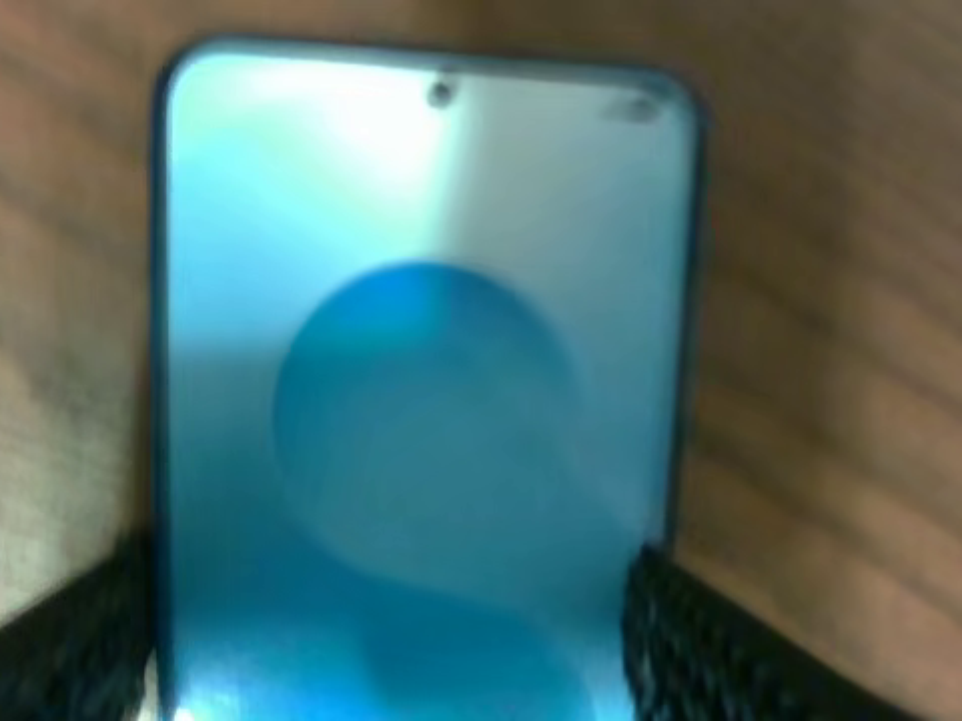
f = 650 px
How far from the tips of my gripper is the phone at <423, 207>? Tell me briefly.
Answer: The distance from the fingertips to the phone at <423, 207> is 55 millimeters.
